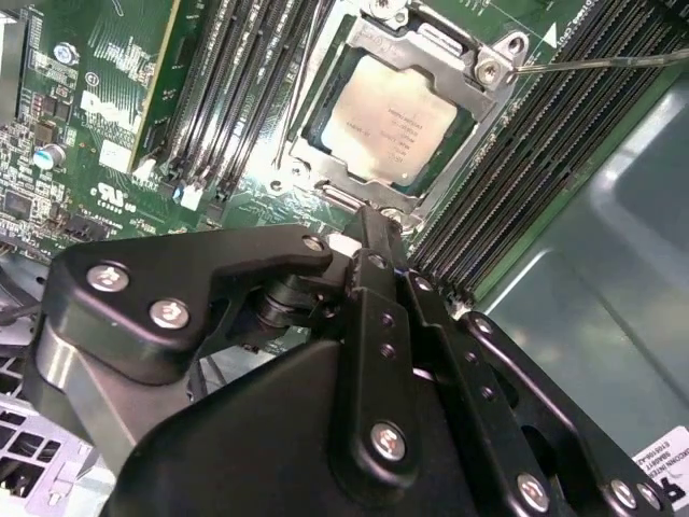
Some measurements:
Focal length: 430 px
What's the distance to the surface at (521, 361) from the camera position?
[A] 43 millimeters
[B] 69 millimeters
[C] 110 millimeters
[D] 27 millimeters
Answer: C
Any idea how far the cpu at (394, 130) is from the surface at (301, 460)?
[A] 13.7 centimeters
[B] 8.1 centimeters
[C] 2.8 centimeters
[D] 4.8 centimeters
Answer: A
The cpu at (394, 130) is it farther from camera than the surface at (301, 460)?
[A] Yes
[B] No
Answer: A
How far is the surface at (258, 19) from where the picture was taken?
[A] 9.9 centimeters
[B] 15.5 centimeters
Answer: B
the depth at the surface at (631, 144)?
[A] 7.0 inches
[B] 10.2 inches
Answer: A
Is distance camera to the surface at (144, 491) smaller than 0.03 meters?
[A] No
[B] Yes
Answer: A
